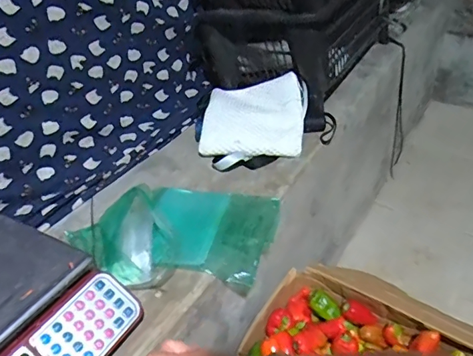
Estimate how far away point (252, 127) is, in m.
0.943
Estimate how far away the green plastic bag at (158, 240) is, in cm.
77.5
